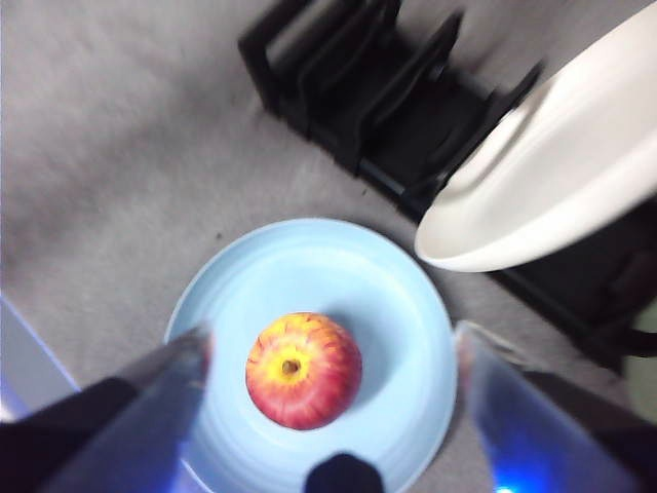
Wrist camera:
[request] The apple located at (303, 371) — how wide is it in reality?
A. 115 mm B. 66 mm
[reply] B
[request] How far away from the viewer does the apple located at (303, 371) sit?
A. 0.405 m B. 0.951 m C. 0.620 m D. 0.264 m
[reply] D
